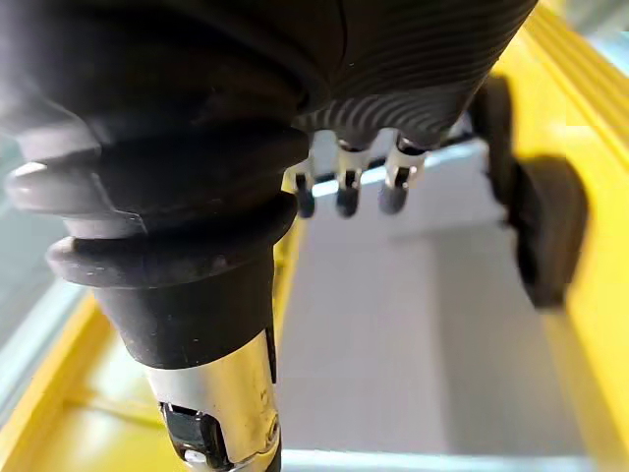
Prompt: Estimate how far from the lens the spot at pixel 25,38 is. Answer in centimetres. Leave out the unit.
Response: 3.7

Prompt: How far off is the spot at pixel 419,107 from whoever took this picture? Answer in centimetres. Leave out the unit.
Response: 8.3

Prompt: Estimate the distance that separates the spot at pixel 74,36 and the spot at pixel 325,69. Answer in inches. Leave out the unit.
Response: 1.7

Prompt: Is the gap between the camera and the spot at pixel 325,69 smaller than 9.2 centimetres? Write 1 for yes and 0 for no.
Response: 1

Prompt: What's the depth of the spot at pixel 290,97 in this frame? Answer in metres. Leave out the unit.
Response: 0.061

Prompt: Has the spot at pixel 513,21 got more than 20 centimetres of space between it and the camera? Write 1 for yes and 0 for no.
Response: 0

